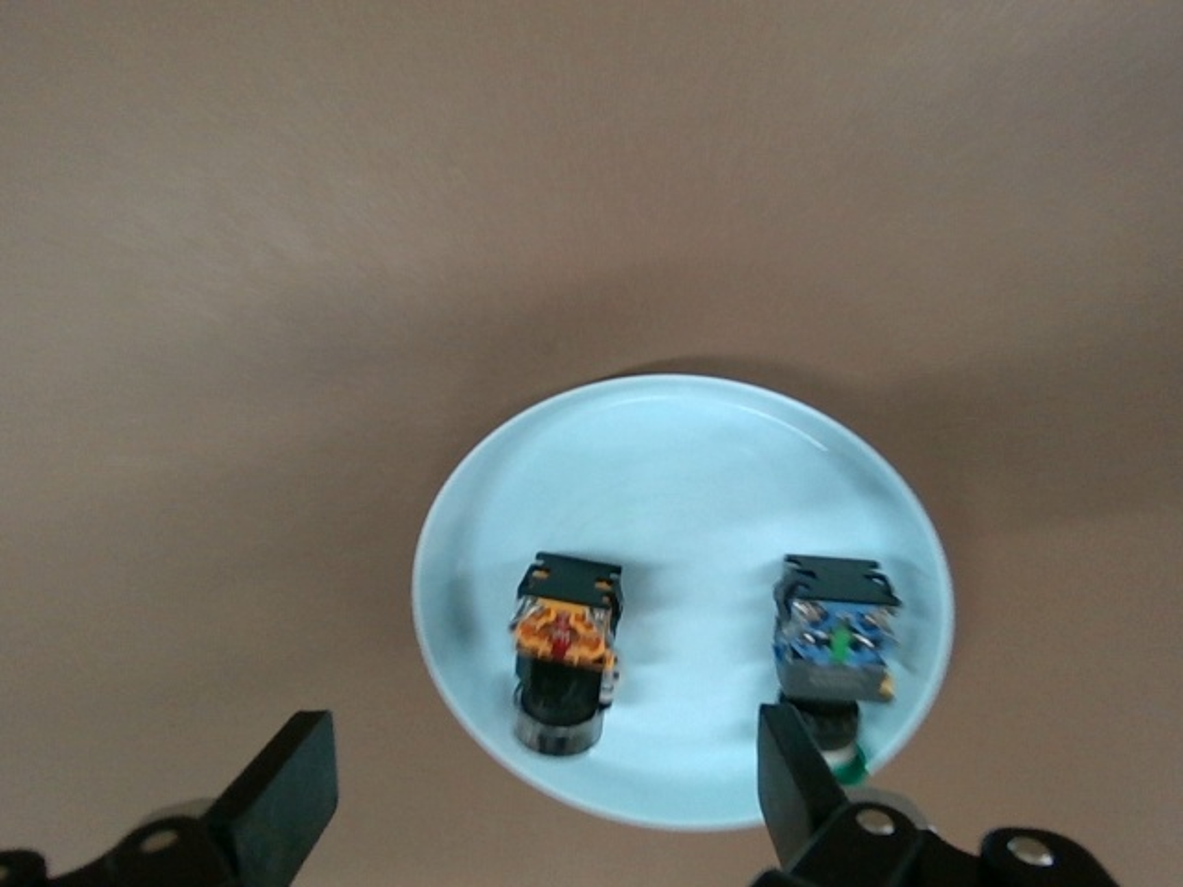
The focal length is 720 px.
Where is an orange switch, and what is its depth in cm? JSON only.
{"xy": [562, 655], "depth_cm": 24.5}
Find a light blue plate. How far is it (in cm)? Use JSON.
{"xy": [686, 499], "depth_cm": 24.7}
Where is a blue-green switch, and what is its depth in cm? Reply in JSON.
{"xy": [838, 640], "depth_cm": 22.9}
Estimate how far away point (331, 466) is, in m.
0.266
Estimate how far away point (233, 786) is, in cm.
12.0
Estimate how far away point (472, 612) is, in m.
0.275
